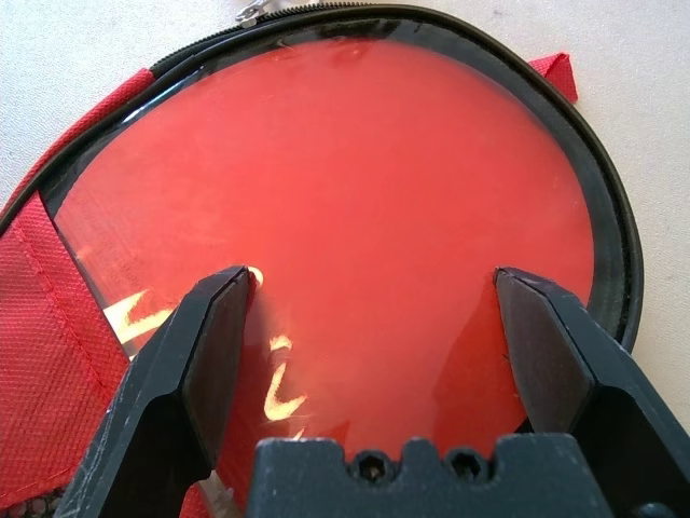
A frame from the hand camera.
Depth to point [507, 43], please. 15.8 centimeters.
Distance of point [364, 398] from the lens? 11.1 centimeters.
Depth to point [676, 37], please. 15.1 centimeters.
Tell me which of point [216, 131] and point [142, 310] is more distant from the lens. Point [216, 131].
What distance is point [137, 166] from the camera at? 13.3 centimeters.
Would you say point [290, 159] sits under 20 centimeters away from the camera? Yes.
